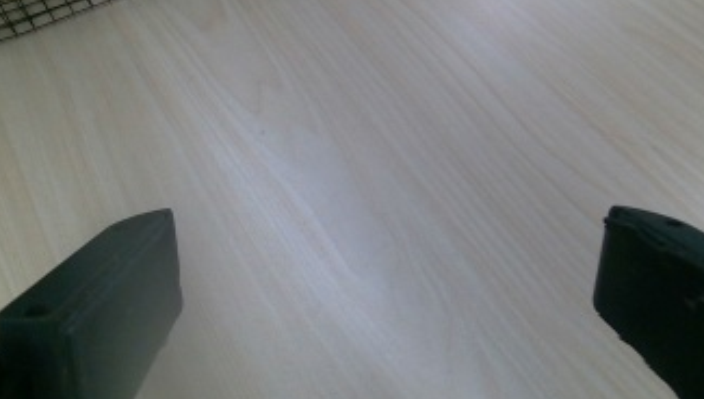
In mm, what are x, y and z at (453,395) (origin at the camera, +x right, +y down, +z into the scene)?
(45, 86, 207)

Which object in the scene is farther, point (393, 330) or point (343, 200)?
point (343, 200)

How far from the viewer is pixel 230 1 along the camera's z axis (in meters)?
0.32

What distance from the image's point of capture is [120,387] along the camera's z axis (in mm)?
70

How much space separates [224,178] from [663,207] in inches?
9.40

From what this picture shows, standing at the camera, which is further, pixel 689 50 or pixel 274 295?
pixel 689 50

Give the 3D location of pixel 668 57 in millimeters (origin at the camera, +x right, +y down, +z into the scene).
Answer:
(206, -93, 308)

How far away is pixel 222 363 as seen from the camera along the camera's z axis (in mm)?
210

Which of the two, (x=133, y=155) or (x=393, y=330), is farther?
(x=133, y=155)

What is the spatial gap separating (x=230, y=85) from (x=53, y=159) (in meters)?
0.11

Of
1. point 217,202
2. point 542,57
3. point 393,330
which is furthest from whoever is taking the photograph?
point 542,57

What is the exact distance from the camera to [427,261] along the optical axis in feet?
0.78

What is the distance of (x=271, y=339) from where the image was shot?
21.6cm

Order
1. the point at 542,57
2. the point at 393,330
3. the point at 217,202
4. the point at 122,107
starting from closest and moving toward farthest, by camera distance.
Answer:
the point at 393,330 → the point at 217,202 → the point at 122,107 → the point at 542,57

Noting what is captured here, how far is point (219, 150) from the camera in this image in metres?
0.26

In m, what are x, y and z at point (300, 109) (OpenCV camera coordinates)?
(-0.031, -0.053, 0.280)

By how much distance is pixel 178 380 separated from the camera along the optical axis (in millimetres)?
205

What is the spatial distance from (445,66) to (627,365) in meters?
0.19

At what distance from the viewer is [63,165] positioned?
0.26m

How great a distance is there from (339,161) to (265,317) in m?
0.09

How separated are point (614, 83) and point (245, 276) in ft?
0.83

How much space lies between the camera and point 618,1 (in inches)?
13.05

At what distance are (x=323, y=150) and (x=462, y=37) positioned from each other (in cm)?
12.7
